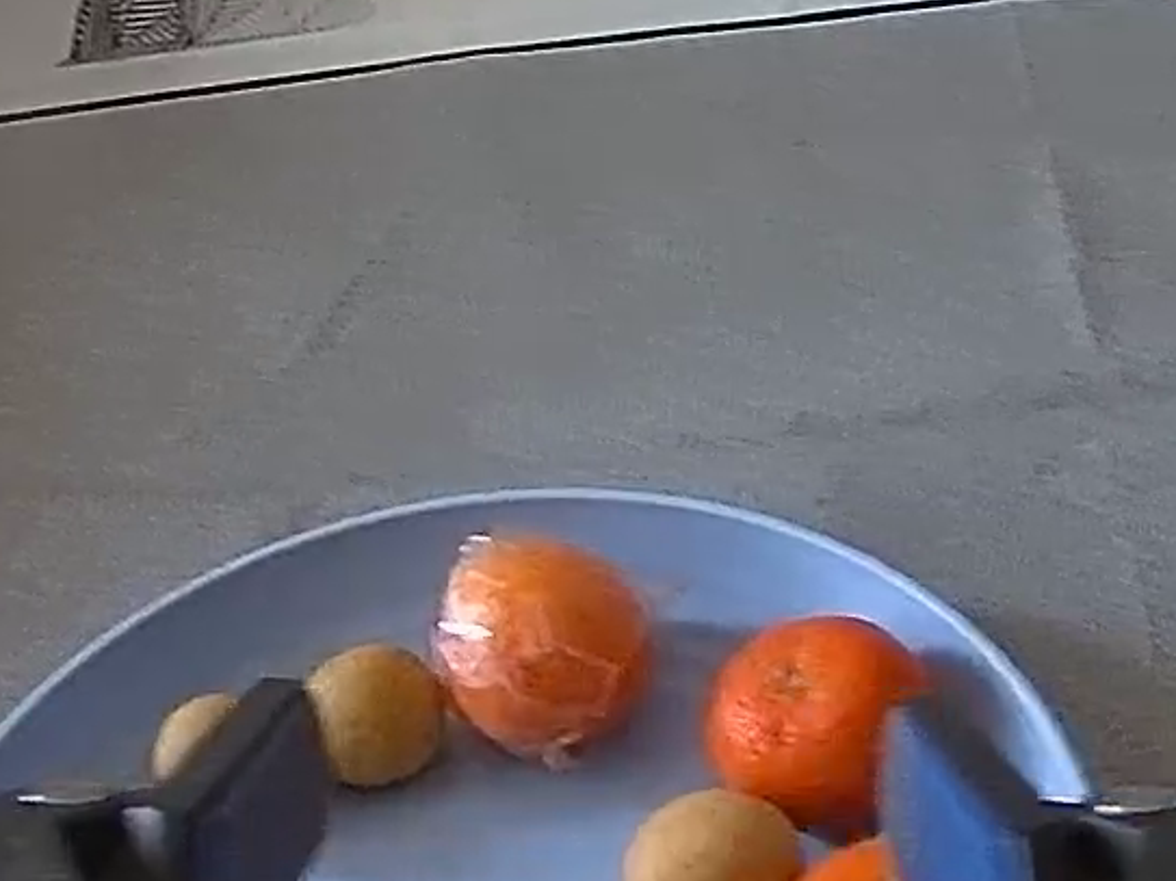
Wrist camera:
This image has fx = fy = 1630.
> Could you tell me the width of the plastic-wrapped orange located at (542,633)? I need it in inches.
1.5 inches
> Please report the distance between the lens and the plastic-wrapped orange located at (542,633). I need it in inches.
10.8 inches
